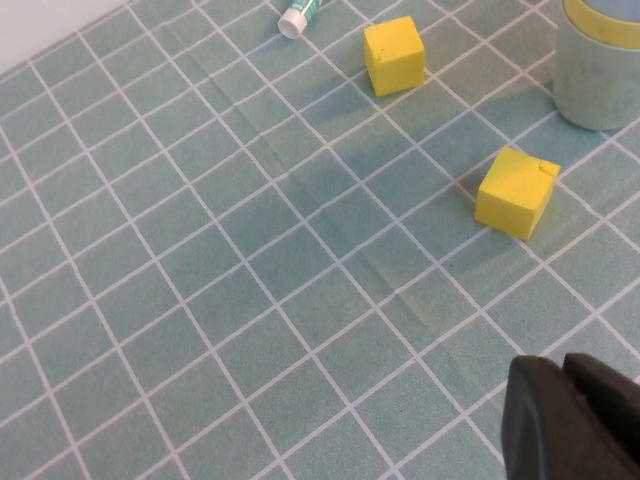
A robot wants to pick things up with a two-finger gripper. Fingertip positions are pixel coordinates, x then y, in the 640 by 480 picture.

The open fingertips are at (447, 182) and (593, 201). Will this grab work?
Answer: Yes

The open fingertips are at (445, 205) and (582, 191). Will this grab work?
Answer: Yes

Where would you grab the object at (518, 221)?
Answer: [[470, 184], [559, 221]]

